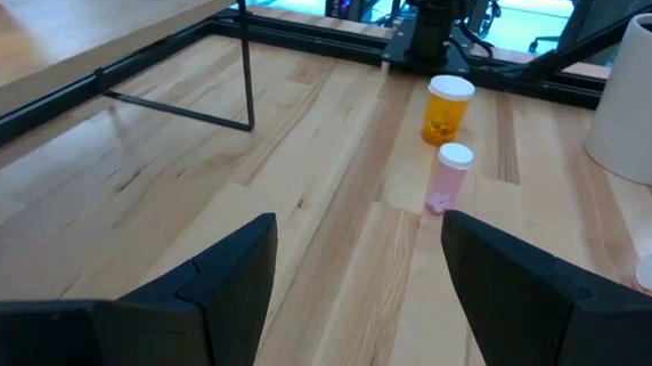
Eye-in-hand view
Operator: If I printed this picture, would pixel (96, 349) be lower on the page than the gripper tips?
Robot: Yes.
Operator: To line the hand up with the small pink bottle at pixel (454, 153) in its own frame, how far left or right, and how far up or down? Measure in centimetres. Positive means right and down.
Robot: [9.2, 3.7]
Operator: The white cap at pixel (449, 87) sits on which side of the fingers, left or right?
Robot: right
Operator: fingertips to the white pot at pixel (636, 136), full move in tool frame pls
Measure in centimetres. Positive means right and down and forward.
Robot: [29.7, 4.2, 25.3]
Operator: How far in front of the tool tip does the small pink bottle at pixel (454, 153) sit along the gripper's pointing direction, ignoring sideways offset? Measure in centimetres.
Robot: 18.4
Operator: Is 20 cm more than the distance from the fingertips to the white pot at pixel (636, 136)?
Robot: No.
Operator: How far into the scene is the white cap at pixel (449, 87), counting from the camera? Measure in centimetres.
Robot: 38.2
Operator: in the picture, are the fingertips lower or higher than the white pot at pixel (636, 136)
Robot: Lower.
